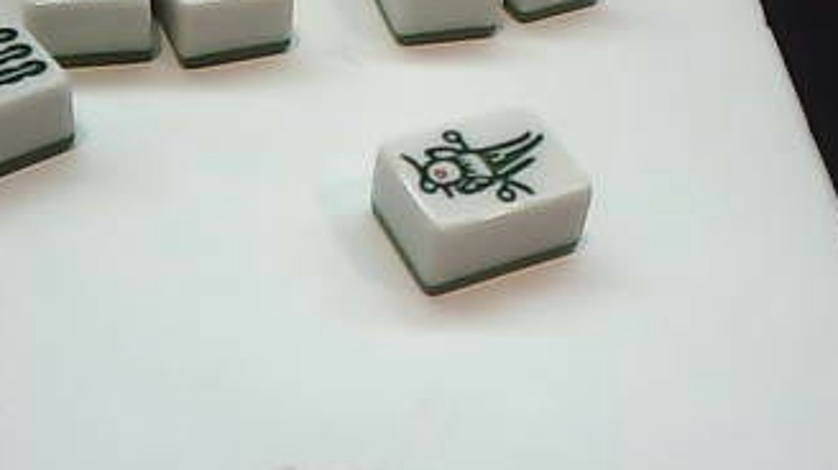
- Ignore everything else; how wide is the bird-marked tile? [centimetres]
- 4.8 cm.
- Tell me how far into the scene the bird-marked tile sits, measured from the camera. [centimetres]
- 26.4 cm.
